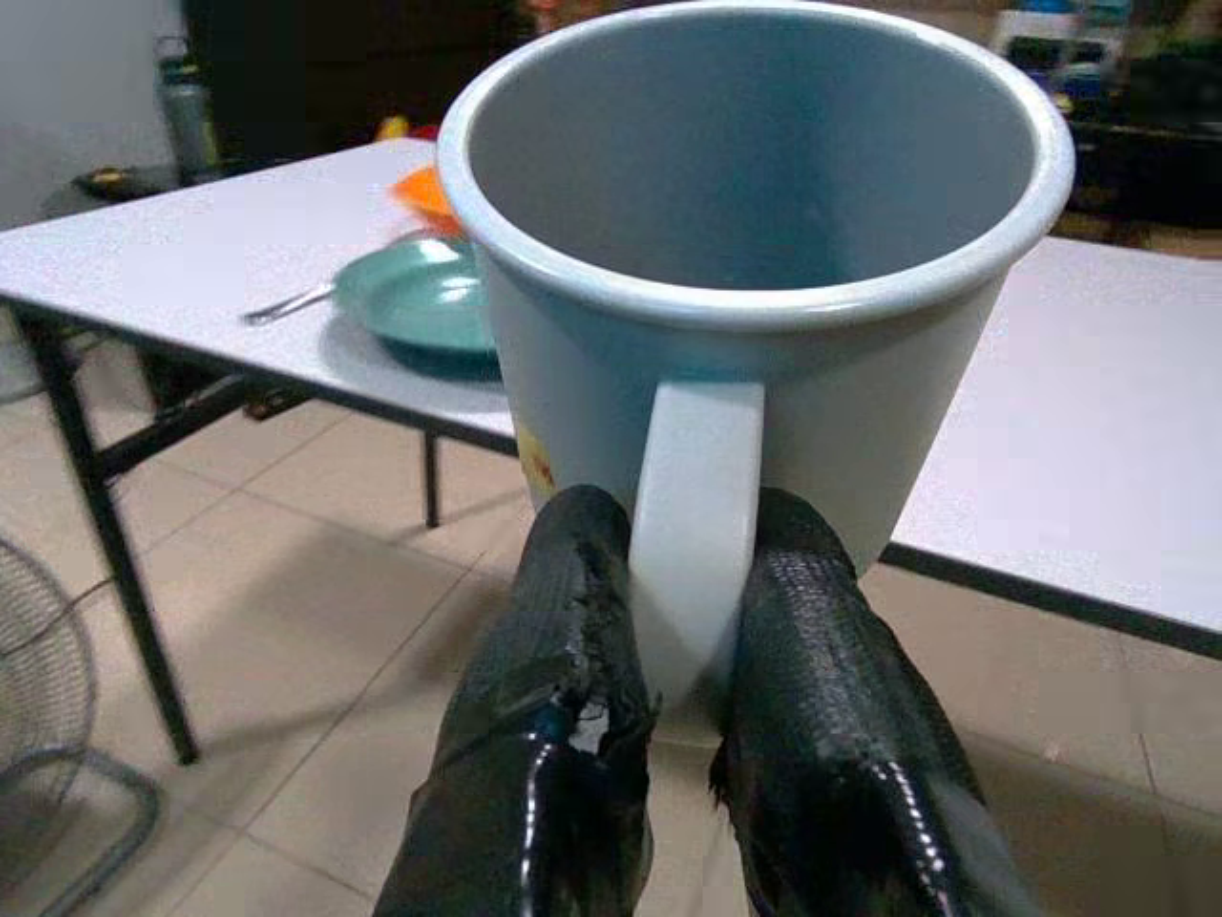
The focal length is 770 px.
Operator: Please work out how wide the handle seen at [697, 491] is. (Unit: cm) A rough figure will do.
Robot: That'd be about 1 centimetre.
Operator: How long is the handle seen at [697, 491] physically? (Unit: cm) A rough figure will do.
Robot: It comes to about 4 centimetres.
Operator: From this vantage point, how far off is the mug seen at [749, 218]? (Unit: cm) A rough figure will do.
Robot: About 15 centimetres.
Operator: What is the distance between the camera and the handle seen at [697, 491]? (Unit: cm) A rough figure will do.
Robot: 7 centimetres or so.
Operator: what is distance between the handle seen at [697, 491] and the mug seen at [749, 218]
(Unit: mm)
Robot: Straight line: 90 millimetres.
